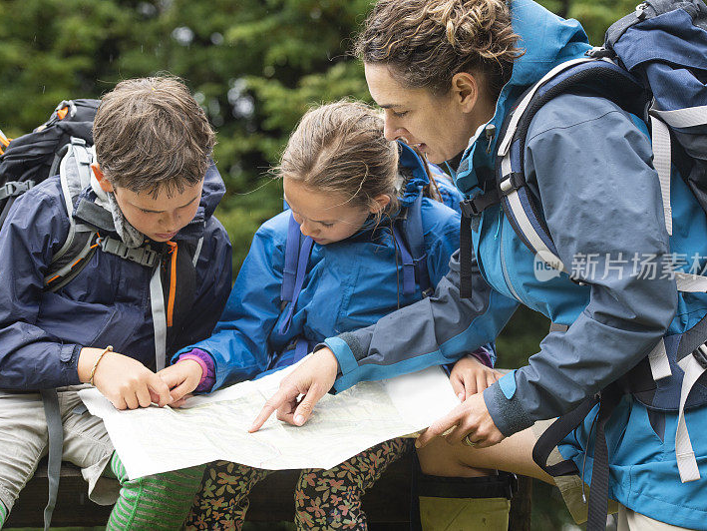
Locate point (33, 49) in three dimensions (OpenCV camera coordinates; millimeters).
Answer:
(-2027, -1367, 4862)

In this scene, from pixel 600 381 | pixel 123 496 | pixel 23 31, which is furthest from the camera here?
pixel 23 31

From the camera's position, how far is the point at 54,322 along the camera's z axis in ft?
8.17

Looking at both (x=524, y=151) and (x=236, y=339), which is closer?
(x=524, y=151)

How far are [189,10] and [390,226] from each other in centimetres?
289

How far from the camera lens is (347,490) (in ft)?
7.69

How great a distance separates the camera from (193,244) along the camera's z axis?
2691 mm

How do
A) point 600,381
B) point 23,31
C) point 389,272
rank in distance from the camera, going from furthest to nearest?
point 23,31, point 389,272, point 600,381

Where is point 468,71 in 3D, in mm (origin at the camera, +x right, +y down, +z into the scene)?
(306, -517, 2044)

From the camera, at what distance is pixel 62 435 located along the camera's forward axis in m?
2.44

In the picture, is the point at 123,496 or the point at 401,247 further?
the point at 401,247

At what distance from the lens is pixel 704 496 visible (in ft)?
5.77

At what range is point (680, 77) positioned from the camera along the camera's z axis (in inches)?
68.6

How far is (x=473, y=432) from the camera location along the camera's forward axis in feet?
6.67

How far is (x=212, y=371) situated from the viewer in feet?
8.19

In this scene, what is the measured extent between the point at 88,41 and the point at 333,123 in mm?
2771

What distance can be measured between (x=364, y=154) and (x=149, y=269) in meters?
0.83

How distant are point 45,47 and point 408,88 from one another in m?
3.63

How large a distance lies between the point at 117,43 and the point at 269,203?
5.43 feet

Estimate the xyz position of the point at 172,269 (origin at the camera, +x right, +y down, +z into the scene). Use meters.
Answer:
(-0.62, 0.02, 2.63)

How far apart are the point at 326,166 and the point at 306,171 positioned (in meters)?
0.07

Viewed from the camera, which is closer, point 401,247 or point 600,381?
point 600,381

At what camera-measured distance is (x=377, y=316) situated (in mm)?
2662
